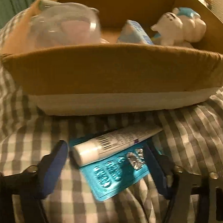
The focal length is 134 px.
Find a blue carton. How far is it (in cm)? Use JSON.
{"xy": [135, 33], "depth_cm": 14.1}
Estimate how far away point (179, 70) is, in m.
0.074
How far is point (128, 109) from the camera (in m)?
0.123
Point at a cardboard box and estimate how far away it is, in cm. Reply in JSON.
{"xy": [122, 70], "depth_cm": 7.3}
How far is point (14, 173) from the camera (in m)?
0.084
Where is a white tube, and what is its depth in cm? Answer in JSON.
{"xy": [116, 144], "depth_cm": 11.6}
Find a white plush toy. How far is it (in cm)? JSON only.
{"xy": [177, 26], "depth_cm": 11.3}
